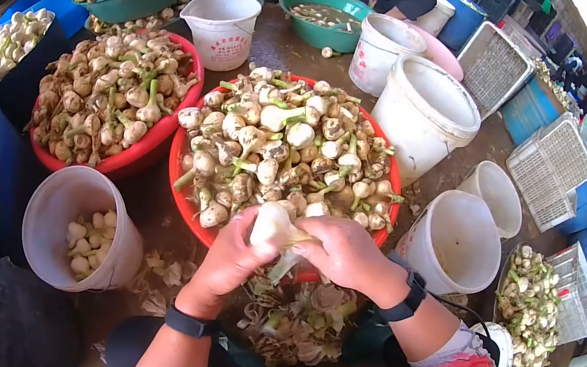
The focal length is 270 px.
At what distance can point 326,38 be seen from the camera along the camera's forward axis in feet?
3.777

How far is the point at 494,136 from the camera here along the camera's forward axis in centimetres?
139.4

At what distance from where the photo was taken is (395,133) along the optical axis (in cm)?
73.4

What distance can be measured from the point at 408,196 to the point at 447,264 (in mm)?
293

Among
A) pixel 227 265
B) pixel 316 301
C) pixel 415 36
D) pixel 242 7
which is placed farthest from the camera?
pixel 415 36

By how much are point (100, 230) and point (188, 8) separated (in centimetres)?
82.0

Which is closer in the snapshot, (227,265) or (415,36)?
(227,265)

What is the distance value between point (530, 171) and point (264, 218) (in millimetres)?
1667

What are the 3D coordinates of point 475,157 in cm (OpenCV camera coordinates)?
(98.9, -14.6, 120.5)

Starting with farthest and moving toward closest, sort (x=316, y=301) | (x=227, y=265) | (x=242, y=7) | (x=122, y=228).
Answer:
1. (x=242, y=7)
2. (x=316, y=301)
3. (x=122, y=228)
4. (x=227, y=265)

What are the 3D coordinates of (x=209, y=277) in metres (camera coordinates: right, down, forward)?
(-0.088, 0.099, 0.262)

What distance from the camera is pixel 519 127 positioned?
4.561ft

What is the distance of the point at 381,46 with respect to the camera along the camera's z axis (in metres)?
0.914

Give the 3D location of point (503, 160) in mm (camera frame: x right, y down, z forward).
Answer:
(1305, -153, 1280)

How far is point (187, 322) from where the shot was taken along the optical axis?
9.40 inches

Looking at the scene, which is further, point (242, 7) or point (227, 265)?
point (242, 7)

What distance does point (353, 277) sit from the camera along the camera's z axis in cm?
26.8

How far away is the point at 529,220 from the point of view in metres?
1.136

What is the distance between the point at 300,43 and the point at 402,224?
0.968 metres

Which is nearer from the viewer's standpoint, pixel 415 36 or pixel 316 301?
pixel 316 301

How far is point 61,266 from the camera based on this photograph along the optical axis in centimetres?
46.3

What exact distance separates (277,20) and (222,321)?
1.478m

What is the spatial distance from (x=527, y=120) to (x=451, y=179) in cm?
109.9
